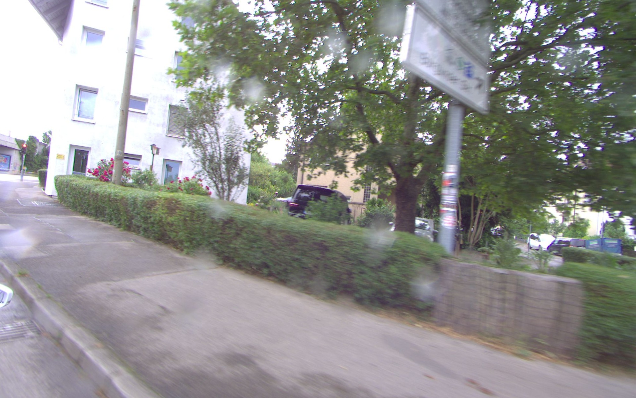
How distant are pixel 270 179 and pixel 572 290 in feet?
143

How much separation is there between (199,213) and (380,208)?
20.9 m

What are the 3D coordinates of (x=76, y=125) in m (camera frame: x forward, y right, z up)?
(15.31, -11.37, 3.71)

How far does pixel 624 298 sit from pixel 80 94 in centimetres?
2000

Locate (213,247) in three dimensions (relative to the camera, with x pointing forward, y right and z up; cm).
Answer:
(605, -196, -71)

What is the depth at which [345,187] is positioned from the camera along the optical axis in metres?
28.9

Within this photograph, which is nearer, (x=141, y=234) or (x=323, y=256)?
(x=323, y=256)

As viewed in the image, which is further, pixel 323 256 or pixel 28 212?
pixel 28 212

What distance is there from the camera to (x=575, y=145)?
22.3 ft

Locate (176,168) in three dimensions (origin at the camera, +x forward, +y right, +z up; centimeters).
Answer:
(1711, -751, 196)

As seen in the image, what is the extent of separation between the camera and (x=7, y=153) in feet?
188

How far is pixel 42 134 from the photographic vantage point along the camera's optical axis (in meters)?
67.3

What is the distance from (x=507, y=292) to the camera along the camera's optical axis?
15.5 ft

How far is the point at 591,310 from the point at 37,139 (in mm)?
83522

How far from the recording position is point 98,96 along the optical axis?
15597mm

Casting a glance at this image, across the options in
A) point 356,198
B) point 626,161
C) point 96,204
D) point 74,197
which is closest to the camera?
point 626,161

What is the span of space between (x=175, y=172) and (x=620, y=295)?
17.6 meters

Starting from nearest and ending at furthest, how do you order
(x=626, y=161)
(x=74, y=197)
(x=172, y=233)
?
(x=626, y=161) < (x=172, y=233) < (x=74, y=197)

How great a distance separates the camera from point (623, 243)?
2821 centimetres

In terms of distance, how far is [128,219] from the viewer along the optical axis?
8.13 meters

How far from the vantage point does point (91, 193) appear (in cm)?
957

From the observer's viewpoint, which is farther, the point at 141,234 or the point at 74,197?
the point at 74,197

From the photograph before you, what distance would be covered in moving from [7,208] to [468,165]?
13.0 m
